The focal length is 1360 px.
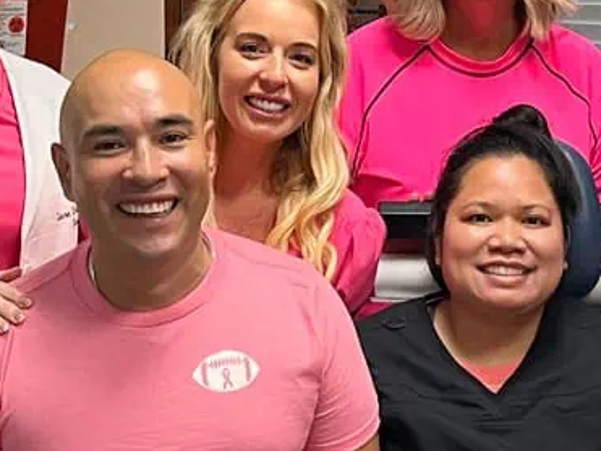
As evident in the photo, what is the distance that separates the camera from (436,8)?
2.51 meters

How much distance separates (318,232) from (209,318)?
39 centimetres

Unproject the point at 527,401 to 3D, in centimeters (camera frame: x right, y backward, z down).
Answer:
(31, -185, 24)

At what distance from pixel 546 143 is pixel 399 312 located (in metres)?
0.32

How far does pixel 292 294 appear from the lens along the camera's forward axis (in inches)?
70.7

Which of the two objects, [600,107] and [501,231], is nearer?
[501,231]

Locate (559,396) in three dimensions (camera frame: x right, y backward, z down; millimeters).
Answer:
(355, -1851, 234)

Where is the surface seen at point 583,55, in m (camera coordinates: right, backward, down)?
(0.53, -2.52, -0.32)

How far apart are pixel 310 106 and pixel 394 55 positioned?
43 centimetres

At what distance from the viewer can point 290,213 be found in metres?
2.09

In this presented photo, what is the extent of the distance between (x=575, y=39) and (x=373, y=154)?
0.47m

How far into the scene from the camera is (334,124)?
7.16 feet

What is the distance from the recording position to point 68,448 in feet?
5.50

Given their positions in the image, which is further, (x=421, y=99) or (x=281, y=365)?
(x=421, y=99)

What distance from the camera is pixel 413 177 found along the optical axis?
2.42 meters

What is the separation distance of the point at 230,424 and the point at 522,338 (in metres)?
0.46

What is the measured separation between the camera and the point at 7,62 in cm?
209

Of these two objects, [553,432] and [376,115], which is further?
[376,115]

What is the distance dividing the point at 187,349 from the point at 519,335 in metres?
0.49

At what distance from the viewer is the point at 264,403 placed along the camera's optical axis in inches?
67.8

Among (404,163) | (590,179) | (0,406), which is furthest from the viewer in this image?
(404,163)

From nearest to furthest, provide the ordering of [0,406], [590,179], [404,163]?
[0,406]
[590,179]
[404,163]

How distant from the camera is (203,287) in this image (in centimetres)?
176
